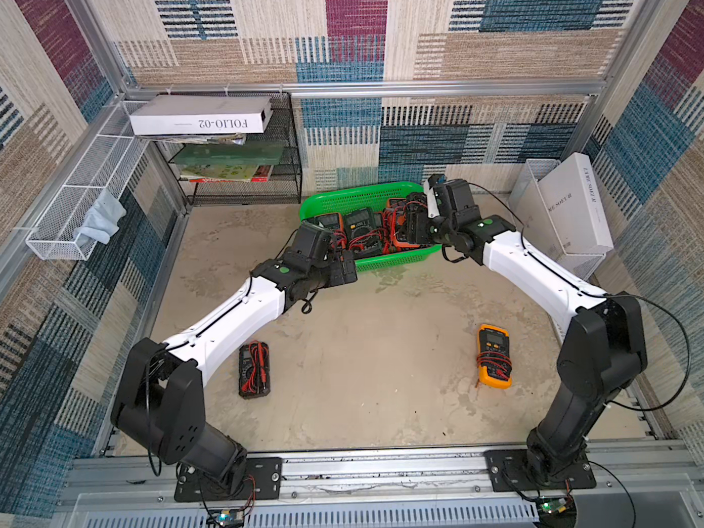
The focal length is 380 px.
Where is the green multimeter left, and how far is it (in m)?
(363, 242), 0.999 m
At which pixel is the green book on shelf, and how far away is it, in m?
(214, 152), 1.010 m
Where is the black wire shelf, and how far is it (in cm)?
(264, 167), 106.6 cm
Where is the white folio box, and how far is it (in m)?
(182, 114), 0.802 m
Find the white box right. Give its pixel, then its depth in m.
(571, 195), 0.952 m
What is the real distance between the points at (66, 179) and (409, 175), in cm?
87.7
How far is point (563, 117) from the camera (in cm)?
105.9
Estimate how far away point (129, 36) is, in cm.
85.9
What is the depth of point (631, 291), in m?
0.924
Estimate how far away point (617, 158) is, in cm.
95.7
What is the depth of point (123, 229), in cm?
96.4
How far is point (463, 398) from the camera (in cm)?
84.8
